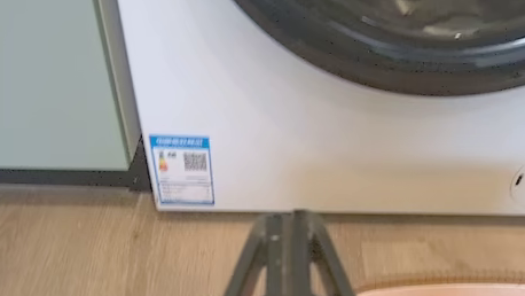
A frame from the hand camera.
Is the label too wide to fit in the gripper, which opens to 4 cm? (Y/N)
Y.
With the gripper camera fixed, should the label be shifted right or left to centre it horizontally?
Right.
